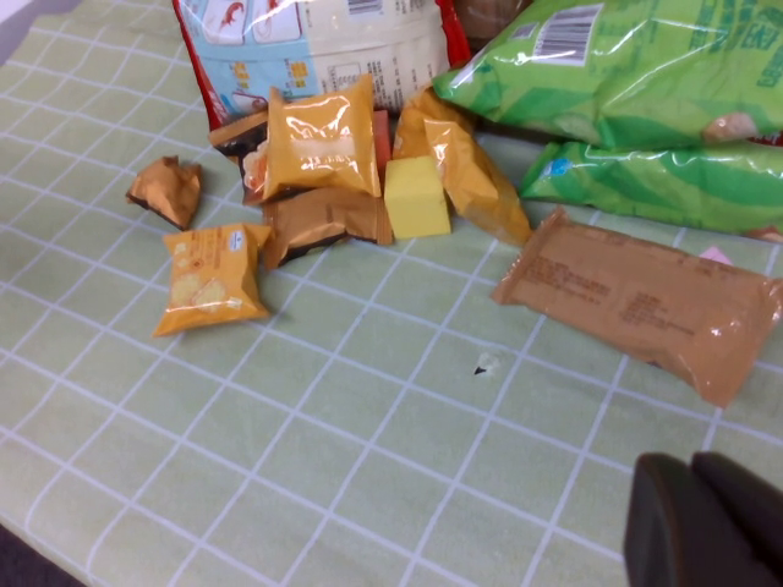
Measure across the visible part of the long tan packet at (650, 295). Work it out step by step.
Actual span ≈ 13.2 cm
Edges: (530, 239), (761, 348)
Apparent span = √((761 − 530)² + (348 − 239)²) = 255 px
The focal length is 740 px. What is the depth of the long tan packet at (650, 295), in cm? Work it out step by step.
Distance from the camera = focal length × actual span ÷ apparent span = 740 × 13.2 ÷ 255 = 38.3 cm
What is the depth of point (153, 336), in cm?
43.7
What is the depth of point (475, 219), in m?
0.43
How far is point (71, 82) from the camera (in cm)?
60.9
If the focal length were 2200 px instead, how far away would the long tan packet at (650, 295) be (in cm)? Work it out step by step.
Distance from the camera = focal length × actual span ÷ apparent span = 2200 × 13.2 ÷ 255 = 113.9 cm
